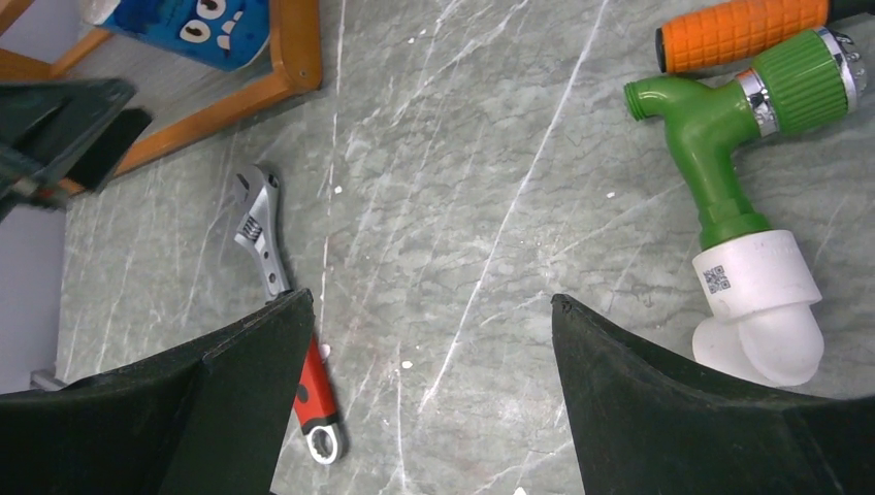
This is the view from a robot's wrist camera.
Towing the orange grip at [724, 33] and the red-handled adjustable wrench at [256, 185] away from the lens together, is the red-handled adjustable wrench at [256, 185] the trailing one? Answer: no
If the gripper swept sideways toward the green hose fitting at [800, 87], which of its sides, right or left, would the gripper reach first, as seen from the camera? Answer: left
If a robot cleared objects in order of distance from the camera, farthest first, would the red-handled adjustable wrench at [256, 185] be cleared before the orange grip at [724, 33]? Answer: yes
If a tool must reach the orange grip at [724, 33] from the side facing the red-handled adjustable wrench at [256, 185], is that left or right, from the camera's view? Answer: left
Of the red-handled adjustable wrench at [256, 185] and the green hose fitting at [800, 87], how many sit further right in the photo than the green hose fitting at [800, 87]: none or one? Answer: none
